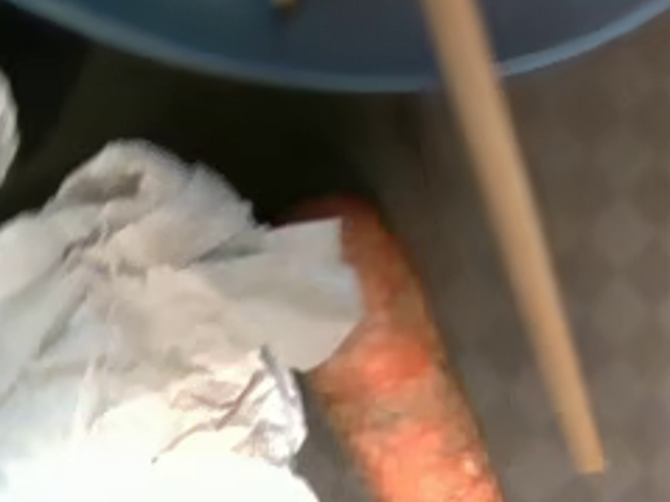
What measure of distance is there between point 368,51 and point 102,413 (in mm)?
74

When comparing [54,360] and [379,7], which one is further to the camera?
[379,7]

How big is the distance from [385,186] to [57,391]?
0.256 feet

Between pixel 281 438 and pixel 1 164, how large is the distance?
0.065 metres

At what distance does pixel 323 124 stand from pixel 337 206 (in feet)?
0.096

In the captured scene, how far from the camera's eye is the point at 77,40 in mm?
177

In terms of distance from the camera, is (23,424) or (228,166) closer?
(23,424)

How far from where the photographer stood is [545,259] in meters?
0.194

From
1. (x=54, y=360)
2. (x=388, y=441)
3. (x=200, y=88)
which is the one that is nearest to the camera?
(x=54, y=360)

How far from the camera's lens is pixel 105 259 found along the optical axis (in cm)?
13.7

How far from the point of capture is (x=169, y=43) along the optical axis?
13.2 cm

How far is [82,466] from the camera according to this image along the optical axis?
14.7cm

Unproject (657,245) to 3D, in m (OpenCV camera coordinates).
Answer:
(0.074, -0.001, 0.202)

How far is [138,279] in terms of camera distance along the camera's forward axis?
0.442 feet

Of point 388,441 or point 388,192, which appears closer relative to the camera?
point 388,441

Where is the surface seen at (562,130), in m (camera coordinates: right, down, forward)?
(0.050, -0.027, 0.198)

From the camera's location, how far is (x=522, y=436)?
0.192 meters

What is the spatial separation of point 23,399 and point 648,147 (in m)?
0.141

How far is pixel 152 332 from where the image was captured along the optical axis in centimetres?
14.5

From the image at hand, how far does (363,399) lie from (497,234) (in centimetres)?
5.4

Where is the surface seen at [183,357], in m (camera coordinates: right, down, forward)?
(-0.024, 0.017, 0.148)

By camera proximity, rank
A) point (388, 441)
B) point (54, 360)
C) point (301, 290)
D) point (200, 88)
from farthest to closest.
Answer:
point (200, 88)
point (388, 441)
point (54, 360)
point (301, 290)

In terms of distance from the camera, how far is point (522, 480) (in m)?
0.191
